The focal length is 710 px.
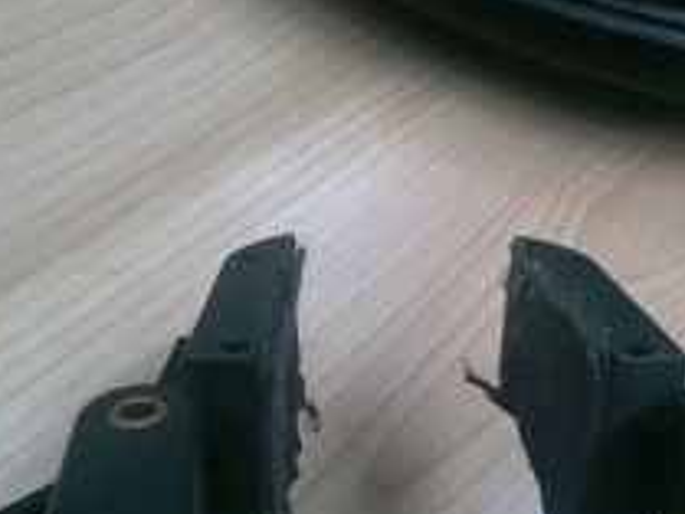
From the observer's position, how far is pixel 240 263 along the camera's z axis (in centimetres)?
9.7

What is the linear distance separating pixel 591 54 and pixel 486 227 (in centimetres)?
4.6

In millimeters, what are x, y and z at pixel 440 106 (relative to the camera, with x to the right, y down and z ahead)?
(24, -37, 175)

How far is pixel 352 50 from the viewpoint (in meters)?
0.182

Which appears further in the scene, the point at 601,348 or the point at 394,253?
the point at 394,253

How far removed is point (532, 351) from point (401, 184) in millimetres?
75

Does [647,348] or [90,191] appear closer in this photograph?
[647,348]

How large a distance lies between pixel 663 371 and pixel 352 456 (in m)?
0.066

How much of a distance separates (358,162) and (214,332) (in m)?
0.089

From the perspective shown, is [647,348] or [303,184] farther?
[303,184]

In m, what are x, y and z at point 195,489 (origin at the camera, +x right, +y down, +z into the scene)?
(-0.013, 0.020, 0.062)

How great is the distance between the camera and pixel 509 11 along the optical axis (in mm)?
162

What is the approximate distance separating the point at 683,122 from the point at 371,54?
0.081 m

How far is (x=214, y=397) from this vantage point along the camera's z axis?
0.075 m

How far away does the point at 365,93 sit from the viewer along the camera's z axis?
174 millimetres

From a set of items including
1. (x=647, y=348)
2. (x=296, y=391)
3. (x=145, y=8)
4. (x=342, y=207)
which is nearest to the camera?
(x=647, y=348)

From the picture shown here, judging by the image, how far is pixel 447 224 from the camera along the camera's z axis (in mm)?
155

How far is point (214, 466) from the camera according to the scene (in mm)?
77

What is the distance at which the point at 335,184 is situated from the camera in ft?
0.518

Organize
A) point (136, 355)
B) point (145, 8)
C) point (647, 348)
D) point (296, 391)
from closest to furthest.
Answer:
point (647, 348), point (296, 391), point (136, 355), point (145, 8)

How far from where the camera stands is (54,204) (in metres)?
0.146

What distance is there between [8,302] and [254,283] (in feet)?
0.218

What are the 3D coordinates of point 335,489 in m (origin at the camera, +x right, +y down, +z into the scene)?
(-0.001, 0.040, 0.121)
